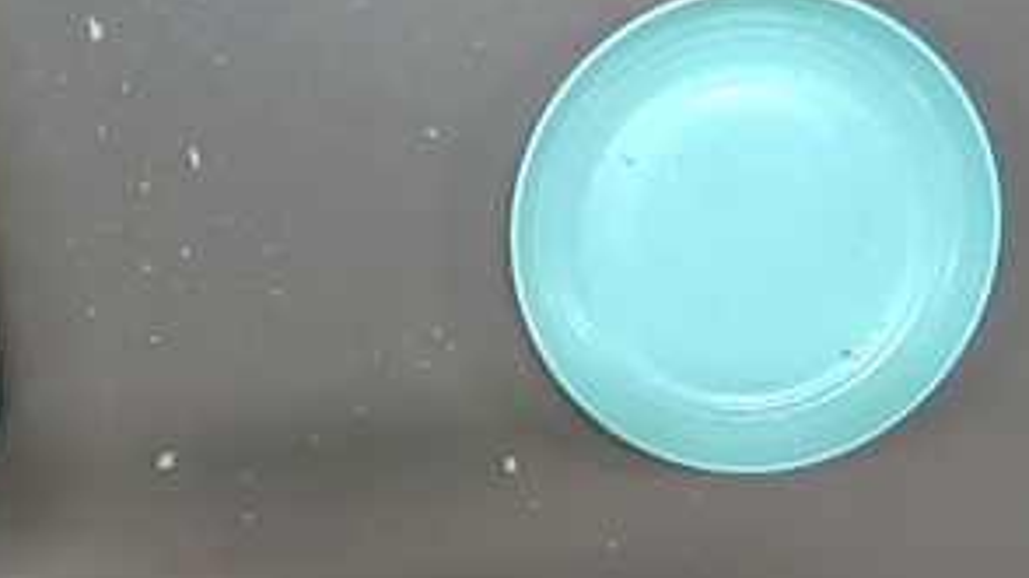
(1) In which horizontal direction must the blue plate at pixel x=757, y=201 be translated to be centred in the frame?
Solution: left
(2) With the gripper fingers opening to 0.089 m, is the blue plate at pixel x=757, y=201 too wide to fit between them?
Solution: Yes
